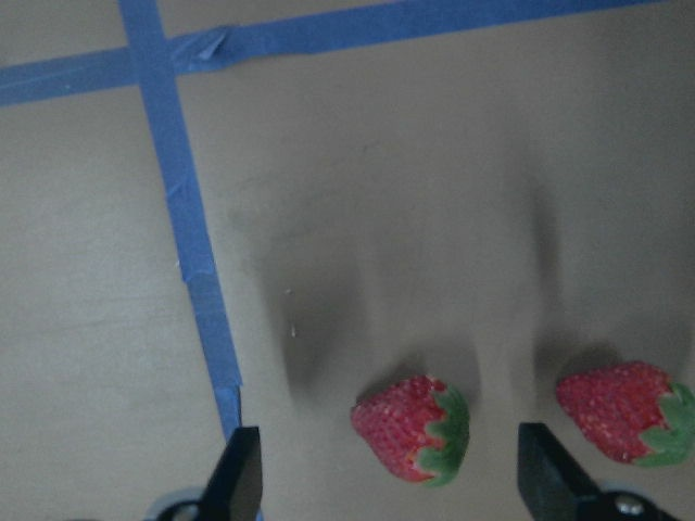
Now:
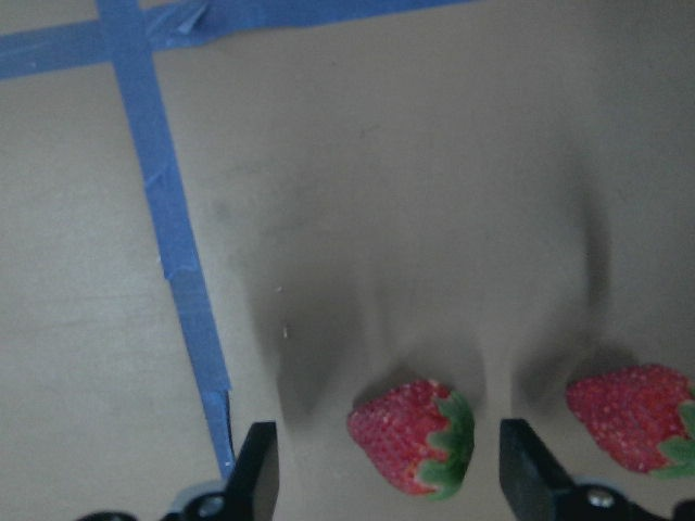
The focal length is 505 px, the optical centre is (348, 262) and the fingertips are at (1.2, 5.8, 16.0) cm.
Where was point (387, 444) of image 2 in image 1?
[388, 434]
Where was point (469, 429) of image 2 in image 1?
[464, 419]
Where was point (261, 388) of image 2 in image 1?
[270, 384]
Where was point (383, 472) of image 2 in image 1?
[385, 461]
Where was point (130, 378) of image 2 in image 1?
[149, 374]
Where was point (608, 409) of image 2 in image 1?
[594, 403]
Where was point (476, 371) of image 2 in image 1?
[471, 367]
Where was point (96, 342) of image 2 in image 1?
[118, 341]
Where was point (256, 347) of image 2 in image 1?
[266, 346]
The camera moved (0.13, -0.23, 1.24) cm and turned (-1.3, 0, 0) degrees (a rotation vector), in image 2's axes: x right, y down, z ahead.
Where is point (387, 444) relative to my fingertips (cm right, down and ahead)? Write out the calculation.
In image 1: (388, 434)
Lens distortion: small
Without the rotation = (388, 434) rotated by (1.3, 0, 0) degrees = (388, 421)
Disparity in y = 421 - 444 = -23 px
Pixels from centre = 421 - 262 = 159 px
Depth = (focal length * move down - pixels from centre * move ahead) / disparity = (505 * (-0.23) - 159 * 1.24) / (-23) = (-116.15 - 197.16) / (-23) = -313.31 / (-23) = 13.6 cm
Right of the camera = (x - centre x) * depth / focal length = (387 - 348) * 13.6 / 505 = 1.1 cm
Down from the camera = (y - centre y) * depth / focal length = (444 - 262) * 13.6 / 505 = 4.9 cm
Offset = (right, down, depth) - fingertips = (1.1, 4.9, 13.6) - (1.2, 5.8, 16.0) = (-0.1, -0.9, -2.4) cm
Is that point where the fingertips would close? maybe
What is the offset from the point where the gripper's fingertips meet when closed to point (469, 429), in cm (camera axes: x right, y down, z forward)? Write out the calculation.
In image 1: (464, 419)
Lens distortion: small
Without the rotation = (464, 419) rotated by (1.3, 0, 0) degrees = (463, 407)
Disparity in y = 407 - 429 = -22 px
Pixels from centre = 407 - 262 = 145 px
Depth = (focal length * move down - pixels from centre * move ahead) / disparity = (505 * (-0.23) - 145 * 1.24) / (-22) = (-116.15 - 179.8) / (-22) = -295.95 / (-22) = 13.5 cm
Right of the camera = (x - centre x) * depth / focal length = (469 - 348) * 13.5 / 505 = 3.2 cm
Down from the camera = (y - centre y) * depth / focal length = (429 - 262) * 13.5 / 505 = 4.5 cm
Offset = (right, down, depth) - fingertips = (3.2, 4.5, 13.5) - (1.2, 5.8, 16.0) = (2.0, -1.3, -2.5) cm
Is that point where the fingertips would close? maybe
